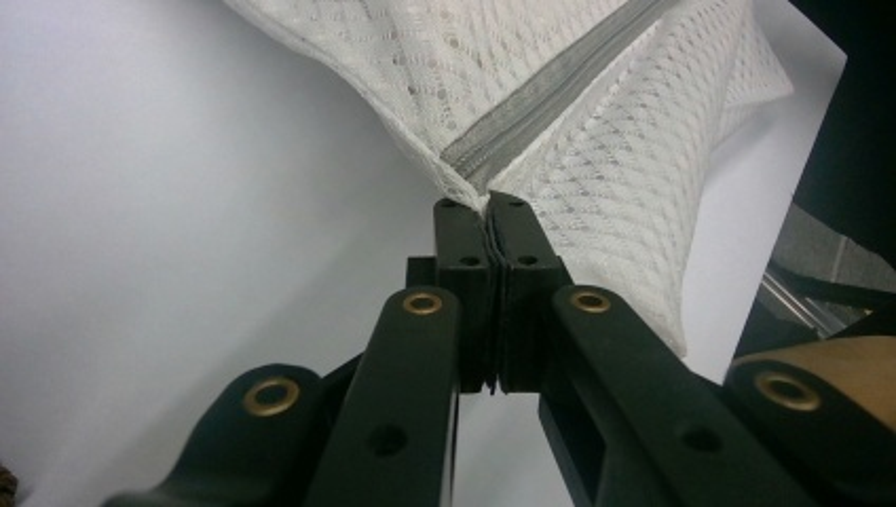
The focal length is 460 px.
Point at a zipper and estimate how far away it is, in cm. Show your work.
Pixel: (550, 96)
Opposite edges: (546, 63), (578, 97)
Size in the image = √((578 - 546)² + (97 - 63)²) = 47 px
True size ≈ 1.8 cm
Depth = focal length × true size / size in the image = 460 × 1.8 / 47 = 17.6 cm
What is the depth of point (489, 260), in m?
0.09
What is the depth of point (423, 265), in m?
0.10
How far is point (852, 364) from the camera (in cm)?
26.2
